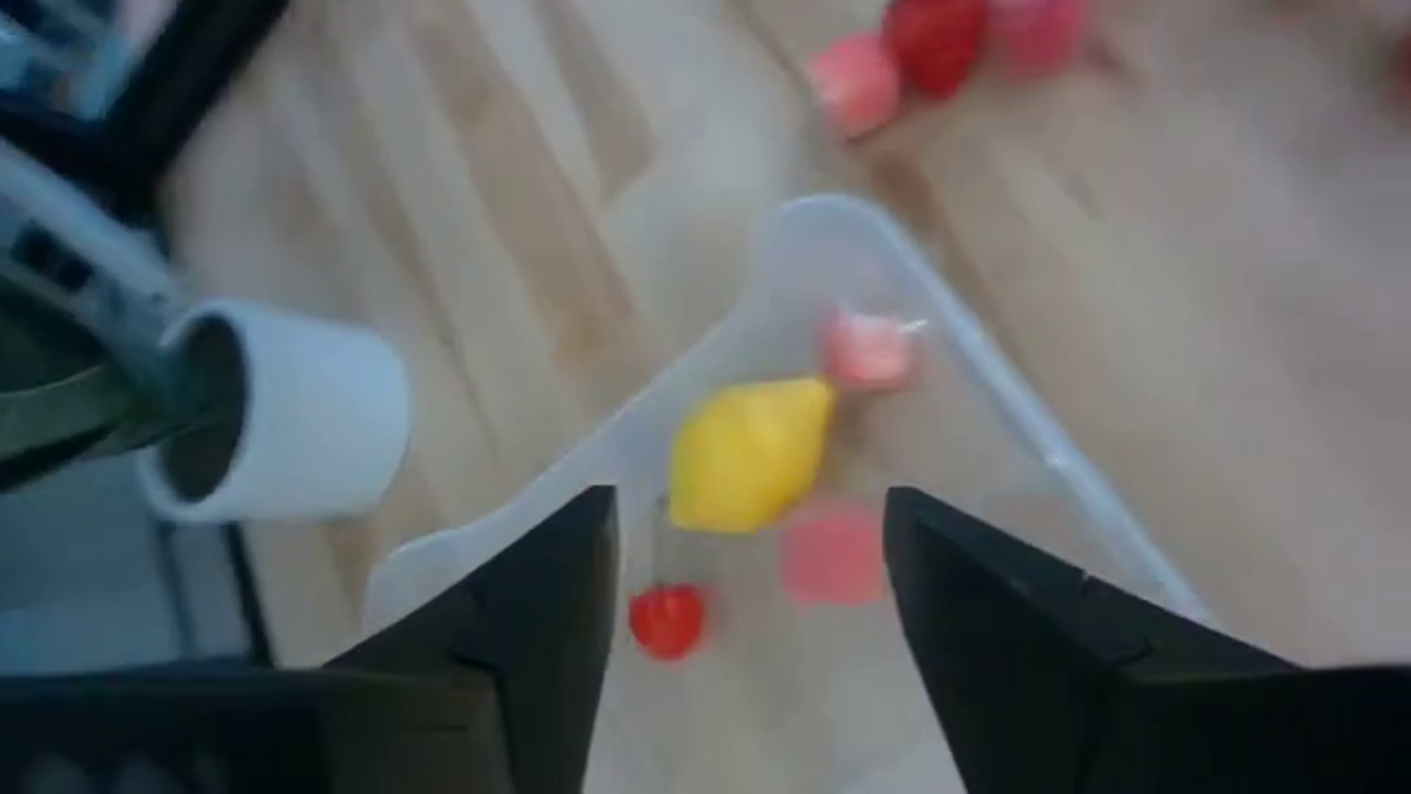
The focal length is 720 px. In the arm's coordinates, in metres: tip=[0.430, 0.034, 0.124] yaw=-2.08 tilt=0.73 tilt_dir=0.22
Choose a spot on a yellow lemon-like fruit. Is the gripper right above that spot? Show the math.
Yellow lemon-like fruit: pixel (750, 451)
Going straight down, the gripper lands at: (953, 512)
Offset right in the image ≈ -0.049 m
Offset up in the image ≈ 0.017 m
Image right, in the arm's axes = (cos(yaw), sin(yaw)) = (cos(-2.08), sin(-2.08)) = (-0.487, -0.873)
Image up, in the arm's axes = (-sin(yaw), cos(yaw)) = (0.873, -0.487)
Move = offset right · image right + offset up · image up = -0.049 · (-0.487, -0.873) + 0.017 · (0.873, -0.487) = (0.039, 0.034) m
Goal = tip + move = (0.430, 0.034) + (0.039, 0.034) = (0.469, 0.068) m
Distance to move = √(0.039² + 0.034²) = 0.052 m
Lined up (within 0.02 m)? 0.052 ≥ 0.02, so no
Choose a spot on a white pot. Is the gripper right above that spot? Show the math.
White pot: pixel (276, 409)
Going straight down, the gripper lands at: (953, 512)
Offset right in the image ≈ -0.244 m
Offset up in the image ≈ 0.040 m
Image right, in the arm's axes = (cos(yaw), sin(yaw)) = (cos(-2.08), sin(-2.08)) = (-0.487, -0.873)
Image up, in the arm's axes = (-sin(yaw), cos(yaw)) = (0.873, -0.487)
Move = offset right · image right + offset up · image up = -0.244 · (-0.487, -0.873) + 0.040 · (0.873, -0.487) = (0.154, 0.194) m
Goal = tip + move = (0.430, 0.034) + (0.154, 0.194) = (0.584, 0.228) m
Distance to move = √(0.154² + 0.194²) = 0.248 m
Lined up (within 0.02 m)? 0.248 ≥ 0.02, so no
